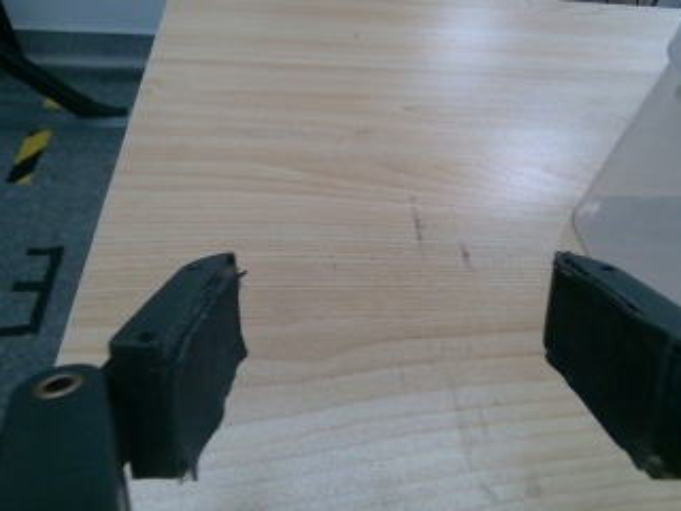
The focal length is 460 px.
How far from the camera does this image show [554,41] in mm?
369

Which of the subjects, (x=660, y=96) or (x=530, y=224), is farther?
(x=530, y=224)

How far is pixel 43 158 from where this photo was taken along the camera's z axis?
106.8 centimetres

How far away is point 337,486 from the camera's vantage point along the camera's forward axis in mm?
153

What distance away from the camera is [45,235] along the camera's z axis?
3.085 ft

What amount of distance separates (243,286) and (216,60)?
0.18 m

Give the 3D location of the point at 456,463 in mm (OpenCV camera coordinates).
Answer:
(41, 73, 161)

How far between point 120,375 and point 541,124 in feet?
0.97

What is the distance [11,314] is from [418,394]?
90.4cm

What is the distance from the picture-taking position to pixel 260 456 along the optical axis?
157 millimetres

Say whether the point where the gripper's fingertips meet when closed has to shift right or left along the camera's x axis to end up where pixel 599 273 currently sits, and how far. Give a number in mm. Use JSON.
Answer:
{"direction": "right", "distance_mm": 38}

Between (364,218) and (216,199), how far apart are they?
2.91 inches

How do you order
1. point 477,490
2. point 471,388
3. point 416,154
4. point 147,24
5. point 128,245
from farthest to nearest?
point 147,24 → point 416,154 → point 128,245 → point 471,388 → point 477,490

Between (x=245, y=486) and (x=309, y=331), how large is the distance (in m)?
0.06

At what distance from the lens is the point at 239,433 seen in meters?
0.16

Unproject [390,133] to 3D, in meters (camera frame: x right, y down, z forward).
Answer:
(0.030, -0.073, 0.273)

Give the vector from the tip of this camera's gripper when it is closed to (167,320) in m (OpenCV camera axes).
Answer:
(-0.038, 0.003, -0.041)

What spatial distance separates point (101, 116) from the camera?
1.16m

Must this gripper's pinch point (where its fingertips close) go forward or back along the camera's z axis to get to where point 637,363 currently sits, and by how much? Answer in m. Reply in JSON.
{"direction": "back", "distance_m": 0.041}

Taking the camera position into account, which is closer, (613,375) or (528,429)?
(613,375)

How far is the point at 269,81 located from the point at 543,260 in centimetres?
19.6

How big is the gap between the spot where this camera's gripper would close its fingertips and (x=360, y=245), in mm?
105

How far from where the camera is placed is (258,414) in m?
0.17

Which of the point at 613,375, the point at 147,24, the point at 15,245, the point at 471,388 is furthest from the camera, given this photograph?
the point at 147,24

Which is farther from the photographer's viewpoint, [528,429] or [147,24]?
[147,24]

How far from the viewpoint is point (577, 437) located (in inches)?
6.68

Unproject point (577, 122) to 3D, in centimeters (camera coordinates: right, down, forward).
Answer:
(15.6, -8.7, 30.0)
